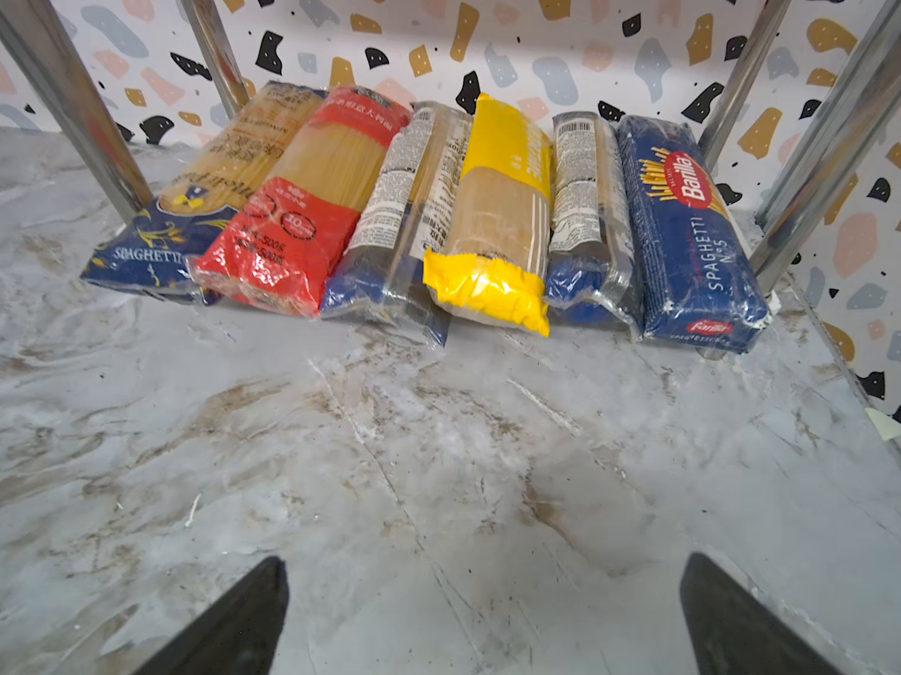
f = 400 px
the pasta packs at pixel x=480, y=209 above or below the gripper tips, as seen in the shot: above
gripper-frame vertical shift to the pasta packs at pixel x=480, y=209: up 44 millimeters
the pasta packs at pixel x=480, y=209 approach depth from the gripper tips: 218 millimeters
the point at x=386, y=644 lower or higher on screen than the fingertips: lower
